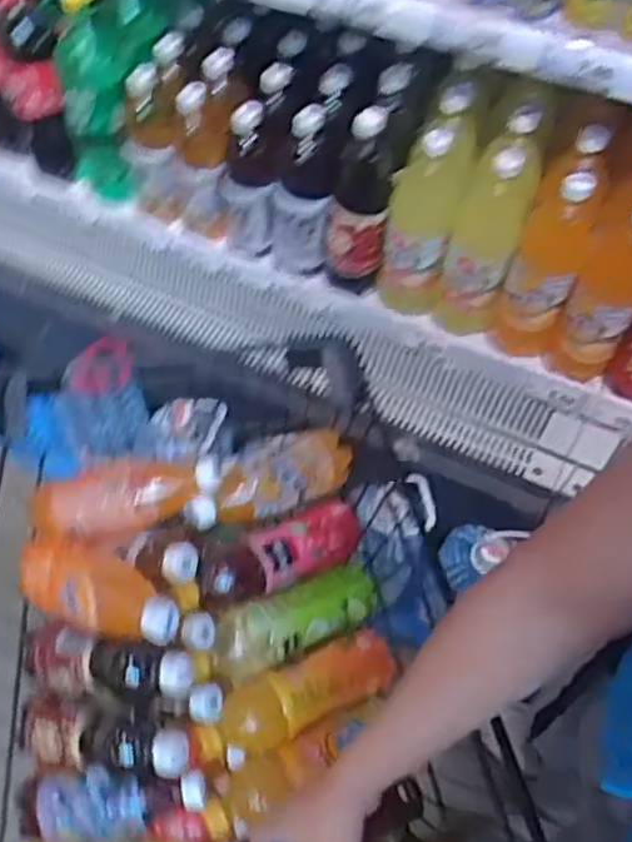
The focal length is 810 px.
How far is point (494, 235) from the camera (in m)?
1.042
